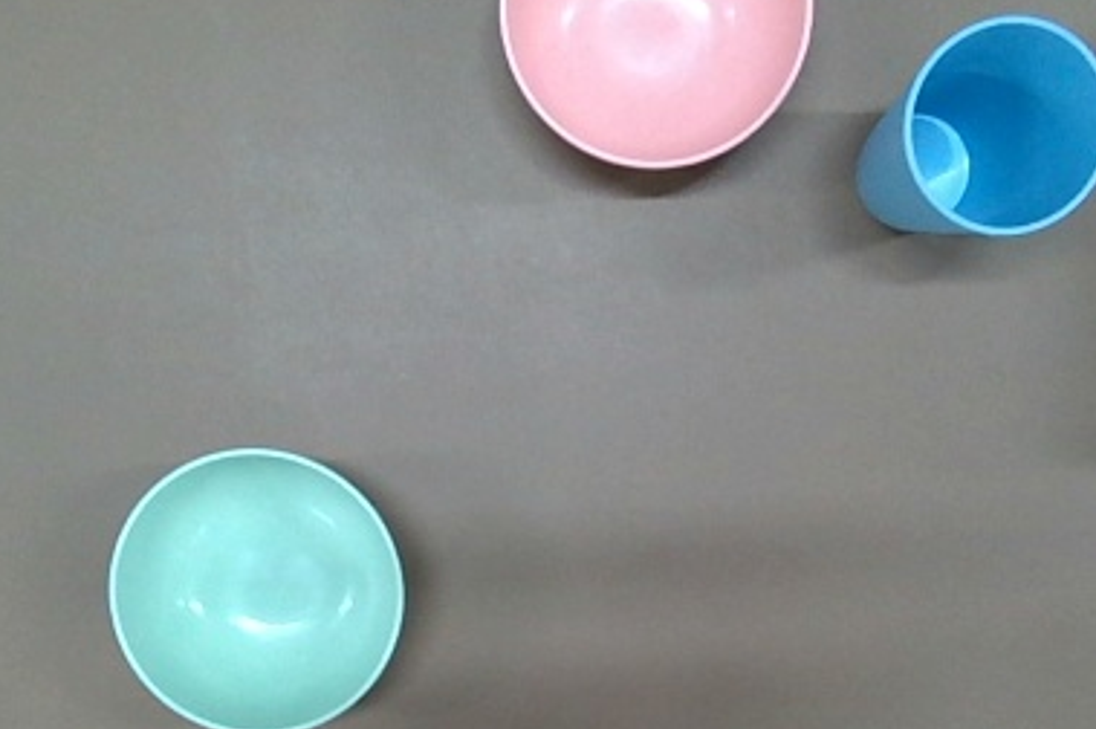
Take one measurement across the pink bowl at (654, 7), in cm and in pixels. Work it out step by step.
Actual size ≈ 13.6 cm
Opposite edges: (501, 4), (811, 4)
Size in the image = 811 - 501 = 310 px
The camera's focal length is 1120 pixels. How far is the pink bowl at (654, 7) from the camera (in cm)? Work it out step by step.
Distance = focal length × actual size / size in the image = 1120 × 13.6 / 310 = 49.1 cm
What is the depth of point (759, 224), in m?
0.544
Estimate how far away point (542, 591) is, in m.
0.569
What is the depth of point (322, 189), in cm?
54.2
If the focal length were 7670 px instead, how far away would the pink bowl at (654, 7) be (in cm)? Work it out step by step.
Distance = focal length × actual size / size in the image = 7670 × 13.6 / 310 = 336.5 cm
